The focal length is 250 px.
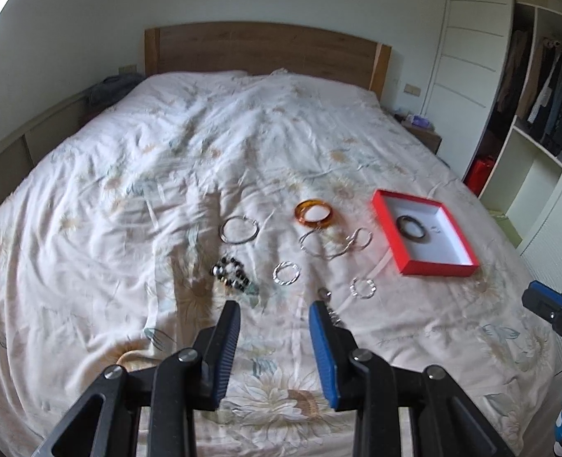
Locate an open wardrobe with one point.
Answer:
[546, 100]

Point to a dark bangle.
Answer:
(413, 226)

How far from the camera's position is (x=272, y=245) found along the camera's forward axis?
43.0 cm

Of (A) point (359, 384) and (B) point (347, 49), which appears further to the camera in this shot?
(B) point (347, 49)

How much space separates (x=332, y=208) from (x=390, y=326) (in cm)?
25.2

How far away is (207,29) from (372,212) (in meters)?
1.788

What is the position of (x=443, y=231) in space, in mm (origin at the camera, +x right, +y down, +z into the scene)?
(393, 2, 523)

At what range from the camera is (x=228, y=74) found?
4.423 feet

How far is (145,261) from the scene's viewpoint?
346 mm

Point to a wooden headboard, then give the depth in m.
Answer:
[266,48], 1.501 m

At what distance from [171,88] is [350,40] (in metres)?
1.327

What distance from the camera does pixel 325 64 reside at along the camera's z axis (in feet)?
5.240

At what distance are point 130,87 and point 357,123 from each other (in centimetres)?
157.6

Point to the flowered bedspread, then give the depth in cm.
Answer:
[155,211], 43.5 cm

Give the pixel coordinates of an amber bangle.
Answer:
(314,211)

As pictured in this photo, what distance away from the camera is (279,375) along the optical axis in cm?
26.5

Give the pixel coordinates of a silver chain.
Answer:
(346, 248)

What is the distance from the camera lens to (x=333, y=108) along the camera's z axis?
1.211m

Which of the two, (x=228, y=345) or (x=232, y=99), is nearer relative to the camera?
(x=228, y=345)

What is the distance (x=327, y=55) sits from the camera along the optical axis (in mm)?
1551

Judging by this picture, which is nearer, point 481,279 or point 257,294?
point 257,294

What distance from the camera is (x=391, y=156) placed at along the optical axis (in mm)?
801

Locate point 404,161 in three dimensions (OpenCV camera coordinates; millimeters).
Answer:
(432, -237, 788)
